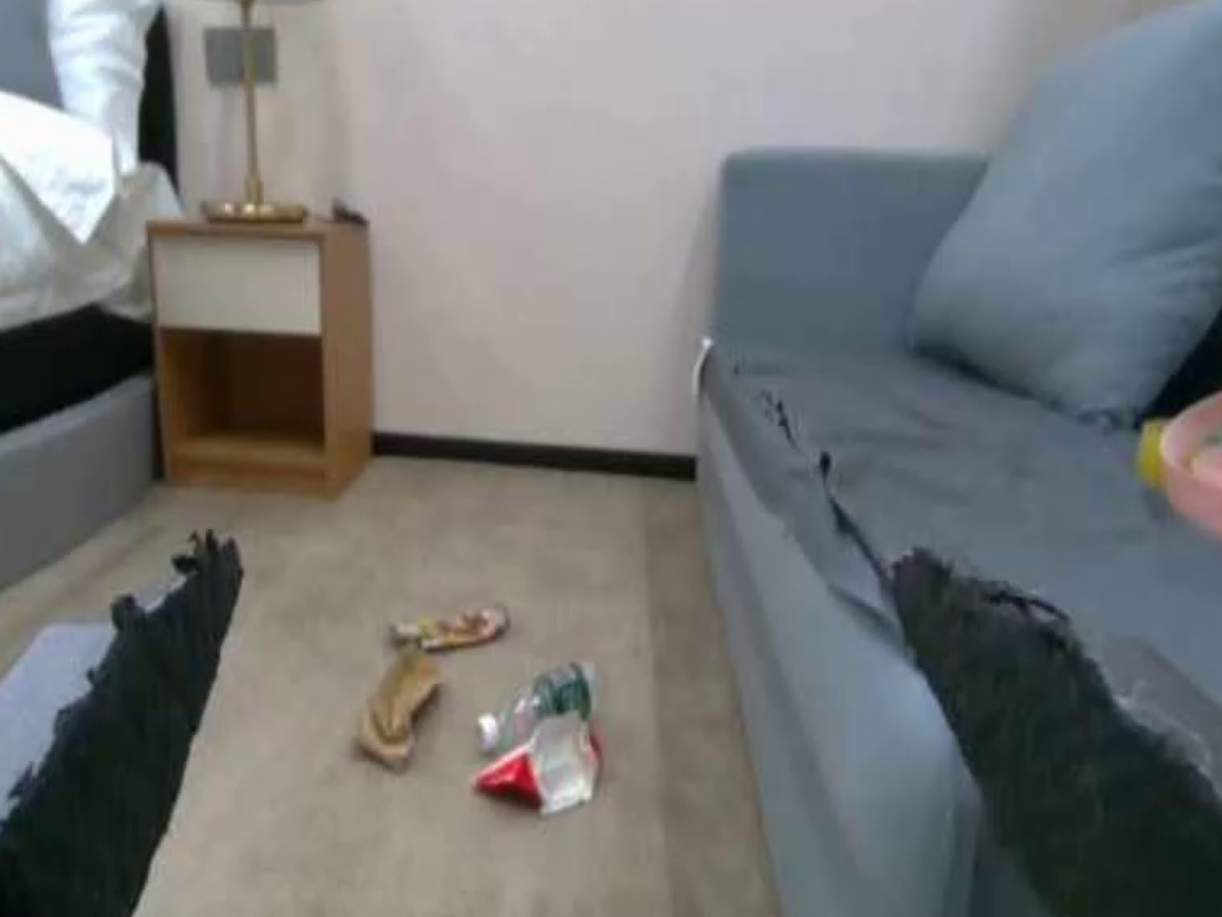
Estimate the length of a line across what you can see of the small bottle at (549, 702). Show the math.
Real size ≈ 16.1 cm
Endpoints: (478, 731), (596, 684)
Apparent size = sqrt((596 - 478)^2 + (731 - 684)^2) = 127 px
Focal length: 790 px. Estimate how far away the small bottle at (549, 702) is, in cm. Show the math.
Distance = focal length * real size / apparent size = 790 * 16.1 / 127 = 100.1 cm
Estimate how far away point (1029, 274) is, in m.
1.15
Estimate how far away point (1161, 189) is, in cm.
99.4
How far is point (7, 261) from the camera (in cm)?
128.3
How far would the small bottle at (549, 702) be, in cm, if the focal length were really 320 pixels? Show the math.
Distance = focal length * real size / apparent size = 320 * 16.1 / 127 = 40.6 cm
